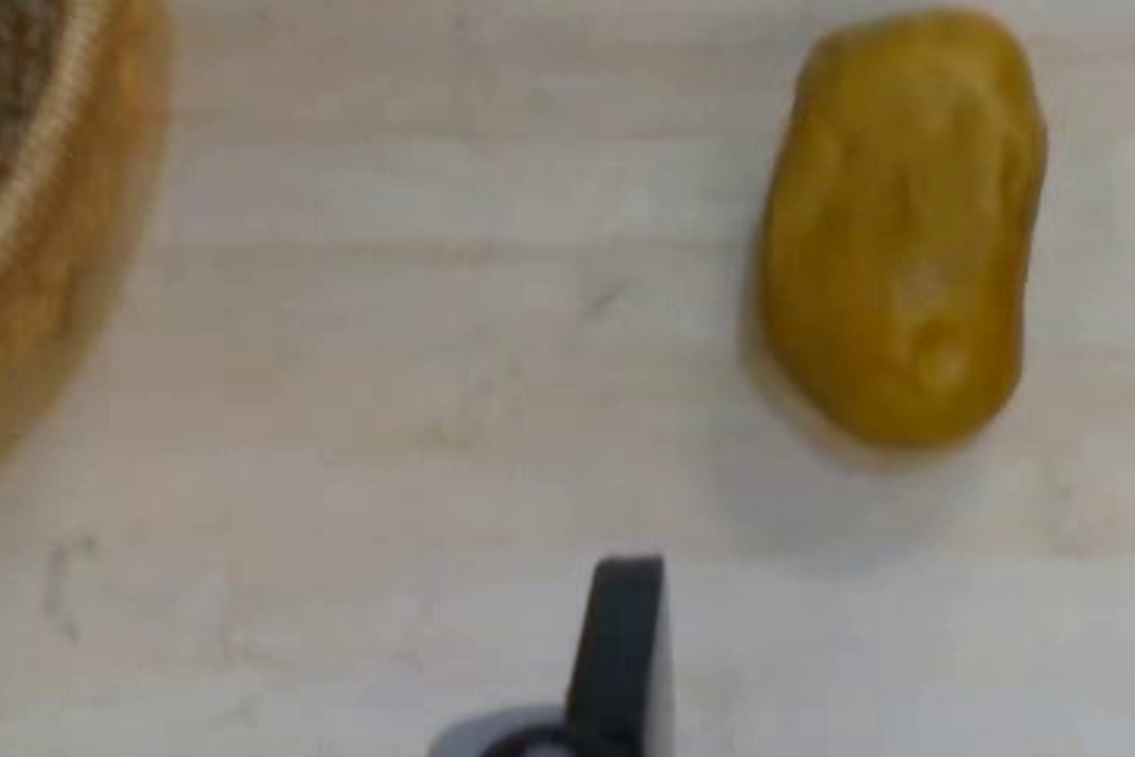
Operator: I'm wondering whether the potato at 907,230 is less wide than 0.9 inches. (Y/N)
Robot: N
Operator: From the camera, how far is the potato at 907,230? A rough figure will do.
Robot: Approx. 15 inches
